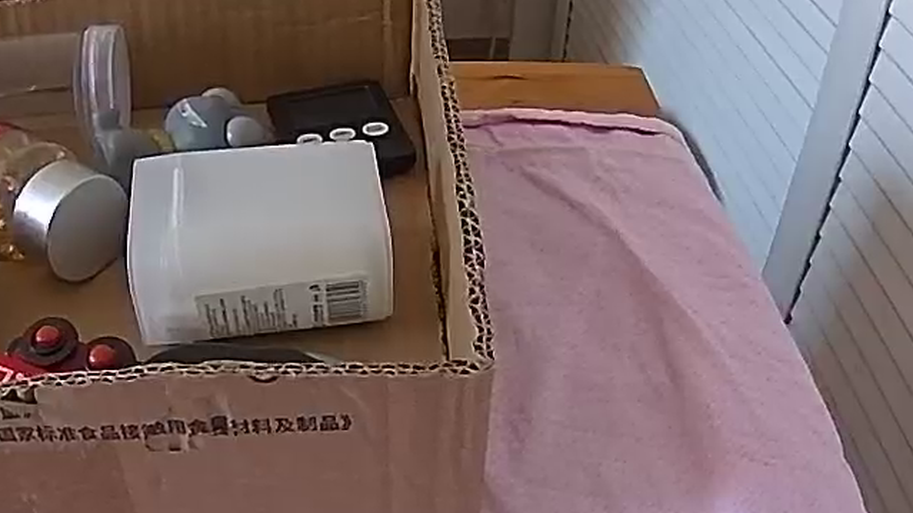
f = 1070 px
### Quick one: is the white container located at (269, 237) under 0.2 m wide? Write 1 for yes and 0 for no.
1

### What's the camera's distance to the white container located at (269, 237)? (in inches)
13.1 in.

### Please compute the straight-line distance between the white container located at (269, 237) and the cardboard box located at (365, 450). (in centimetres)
8.8 cm.

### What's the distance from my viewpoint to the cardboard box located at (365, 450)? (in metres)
0.277 m.

